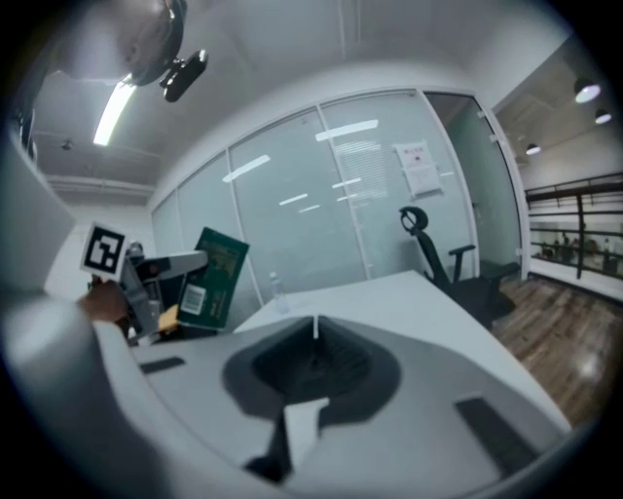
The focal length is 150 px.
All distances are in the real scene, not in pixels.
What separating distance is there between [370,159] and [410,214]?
0.574m

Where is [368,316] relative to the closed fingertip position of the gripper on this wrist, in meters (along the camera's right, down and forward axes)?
(0.220, 0.230, 0.432)

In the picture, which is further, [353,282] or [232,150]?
[232,150]

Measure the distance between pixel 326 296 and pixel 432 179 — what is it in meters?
1.287

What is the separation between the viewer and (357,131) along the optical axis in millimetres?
1089

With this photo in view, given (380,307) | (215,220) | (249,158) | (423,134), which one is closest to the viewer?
(380,307)

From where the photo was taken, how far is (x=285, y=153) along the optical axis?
1.248 m

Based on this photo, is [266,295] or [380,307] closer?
[380,307]

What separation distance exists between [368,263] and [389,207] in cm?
50.1

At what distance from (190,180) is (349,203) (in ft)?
7.003

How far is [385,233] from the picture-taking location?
113.3 cm

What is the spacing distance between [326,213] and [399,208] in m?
0.613

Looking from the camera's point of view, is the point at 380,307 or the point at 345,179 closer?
the point at 380,307

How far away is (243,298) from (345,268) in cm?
116.7

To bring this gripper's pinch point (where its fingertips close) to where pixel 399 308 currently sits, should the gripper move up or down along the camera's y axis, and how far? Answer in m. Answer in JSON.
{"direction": "down", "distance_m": 0.197}

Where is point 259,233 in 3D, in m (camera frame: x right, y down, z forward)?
(-0.550, -0.123, 1.378)

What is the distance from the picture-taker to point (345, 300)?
2.421 feet

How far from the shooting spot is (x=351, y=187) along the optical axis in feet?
3.792

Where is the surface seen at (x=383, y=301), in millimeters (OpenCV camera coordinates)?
(307, 253, 609)

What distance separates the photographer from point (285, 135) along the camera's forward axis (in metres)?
1.233

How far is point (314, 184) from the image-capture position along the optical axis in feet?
4.001

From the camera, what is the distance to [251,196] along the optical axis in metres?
1.364

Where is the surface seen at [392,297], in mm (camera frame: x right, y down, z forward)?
(358, 240, 613)

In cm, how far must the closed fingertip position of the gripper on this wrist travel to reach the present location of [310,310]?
68.6

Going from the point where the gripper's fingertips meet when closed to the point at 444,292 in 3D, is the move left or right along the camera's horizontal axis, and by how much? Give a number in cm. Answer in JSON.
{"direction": "right", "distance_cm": 72.0}

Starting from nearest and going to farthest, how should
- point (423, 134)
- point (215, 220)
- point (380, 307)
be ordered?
point (380, 307), point (423, 134), point (215, 220)

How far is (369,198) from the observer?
1.135 m
